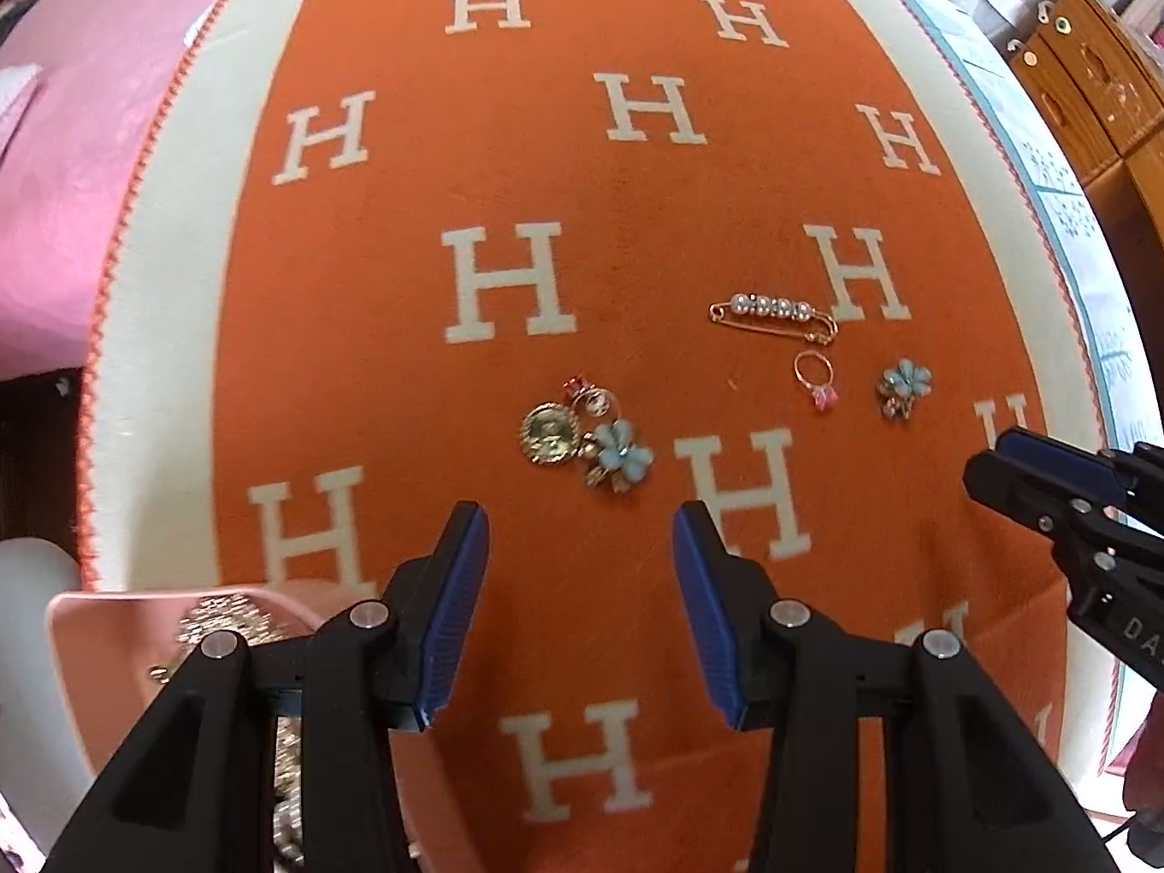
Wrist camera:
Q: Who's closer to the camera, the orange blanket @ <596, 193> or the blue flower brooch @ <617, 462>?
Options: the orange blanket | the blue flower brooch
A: the blue flower brooch
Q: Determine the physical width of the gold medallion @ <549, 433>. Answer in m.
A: 0.020 m
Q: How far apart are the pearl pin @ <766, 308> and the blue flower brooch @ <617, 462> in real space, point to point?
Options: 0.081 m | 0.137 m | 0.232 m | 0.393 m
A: 0.081 m
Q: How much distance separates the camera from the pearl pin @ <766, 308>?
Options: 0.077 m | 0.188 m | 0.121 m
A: 0.188 m
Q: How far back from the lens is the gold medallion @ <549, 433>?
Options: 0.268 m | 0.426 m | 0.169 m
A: 0.169 m
